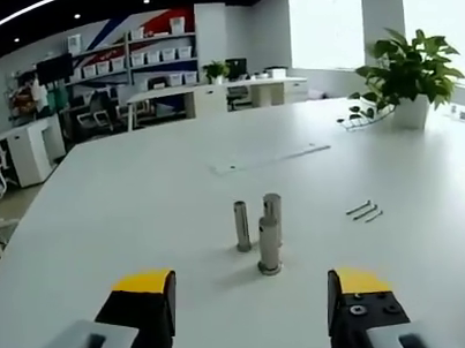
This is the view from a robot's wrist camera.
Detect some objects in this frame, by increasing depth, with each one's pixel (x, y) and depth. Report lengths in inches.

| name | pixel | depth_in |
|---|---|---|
| metal cylinder | [270, 264] | 9.4 |
| metal cylinder | [271, 201] | 10.3 |
| metal cylinder | [244, 244] | 11.0 |
| green potted plant | [412, 76] | 24.6 |
| black monitor | [59, 68] | 110.9 |
| white desk | [201, 100] | 115.0 |
| green potted plant | [216, 72] | 131.0 |
| white storage bin | [137, 59] | 178.7 |
| white storage bin | [177, 24] | 182.0 |

